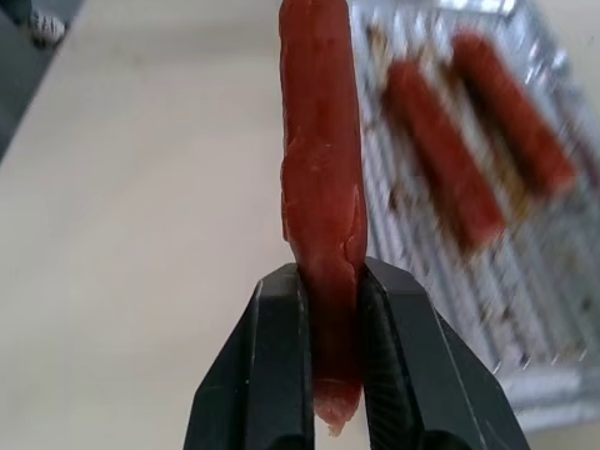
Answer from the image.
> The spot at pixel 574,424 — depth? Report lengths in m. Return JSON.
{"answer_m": 0.177}
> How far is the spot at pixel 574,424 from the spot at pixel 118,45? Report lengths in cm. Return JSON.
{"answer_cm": 24.8}
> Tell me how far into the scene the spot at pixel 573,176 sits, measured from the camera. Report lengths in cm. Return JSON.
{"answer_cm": 21.7}
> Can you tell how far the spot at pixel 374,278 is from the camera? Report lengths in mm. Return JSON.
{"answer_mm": 83}
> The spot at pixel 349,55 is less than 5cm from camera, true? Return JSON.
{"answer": false}
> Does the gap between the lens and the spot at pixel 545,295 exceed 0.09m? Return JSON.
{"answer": true}
